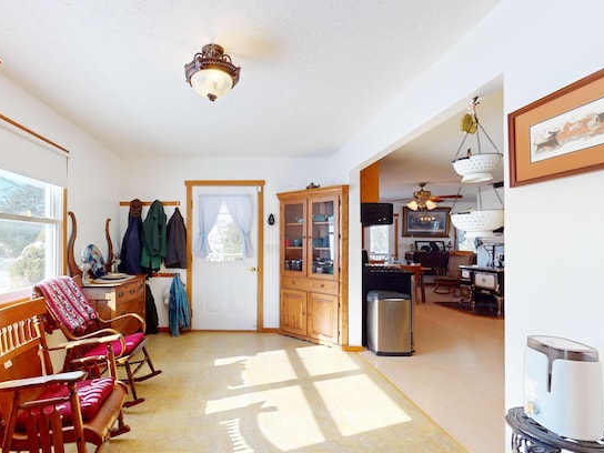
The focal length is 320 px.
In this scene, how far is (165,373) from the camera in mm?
3127

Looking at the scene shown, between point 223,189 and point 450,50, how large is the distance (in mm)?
3404

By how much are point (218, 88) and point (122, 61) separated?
67 cm

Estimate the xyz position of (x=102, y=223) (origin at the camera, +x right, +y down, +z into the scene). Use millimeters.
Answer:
(-2411, -32, 4050)

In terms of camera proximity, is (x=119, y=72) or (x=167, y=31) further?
(x=119, y=72)

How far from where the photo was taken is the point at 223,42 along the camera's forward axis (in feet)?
6.08

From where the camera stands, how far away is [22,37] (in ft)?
6.13

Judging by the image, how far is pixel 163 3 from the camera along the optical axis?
5.11ft

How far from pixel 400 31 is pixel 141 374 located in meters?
3.47

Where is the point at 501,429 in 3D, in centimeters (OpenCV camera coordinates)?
(137, 139, 217)

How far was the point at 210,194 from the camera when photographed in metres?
4.60

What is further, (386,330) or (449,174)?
(449,174)

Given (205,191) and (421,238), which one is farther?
(421,238)

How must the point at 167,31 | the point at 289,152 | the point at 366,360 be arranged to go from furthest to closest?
the point at 289,152, the point at 366,360, the point at 167,31

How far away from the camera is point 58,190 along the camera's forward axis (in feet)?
10.5

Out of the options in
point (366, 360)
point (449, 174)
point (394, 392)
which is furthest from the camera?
point (449, 174)

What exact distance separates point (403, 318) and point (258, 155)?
110 inches

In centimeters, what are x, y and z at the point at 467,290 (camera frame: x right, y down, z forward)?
(320, 123, 611)

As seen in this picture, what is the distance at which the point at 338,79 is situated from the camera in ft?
7.48

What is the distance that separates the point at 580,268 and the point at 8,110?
11.4 ft

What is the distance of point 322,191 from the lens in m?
3.96

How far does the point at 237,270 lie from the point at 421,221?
6608 millimetres

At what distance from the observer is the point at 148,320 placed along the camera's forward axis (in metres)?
4.36
